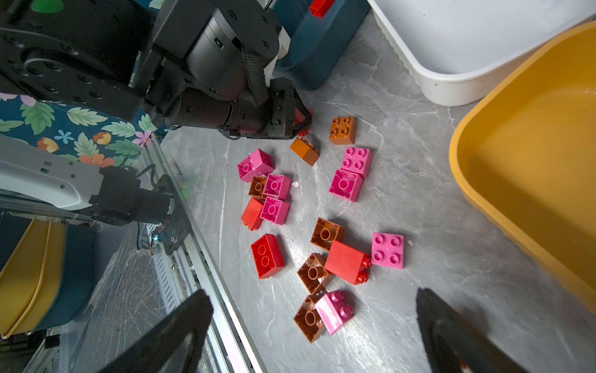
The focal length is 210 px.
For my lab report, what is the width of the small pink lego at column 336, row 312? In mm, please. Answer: Probably around 32 millimetres.
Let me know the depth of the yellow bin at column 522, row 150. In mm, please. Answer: Roughly 201 millimetres.
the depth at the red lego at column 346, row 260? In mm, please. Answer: Looks like 227 millimetres.
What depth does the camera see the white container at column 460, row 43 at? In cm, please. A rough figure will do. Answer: Maybe 26 centimetres.
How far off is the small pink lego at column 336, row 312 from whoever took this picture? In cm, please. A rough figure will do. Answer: Approximately 22 centimetres.
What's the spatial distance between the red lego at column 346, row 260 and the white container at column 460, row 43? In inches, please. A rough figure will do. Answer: Looks like 11 inches.
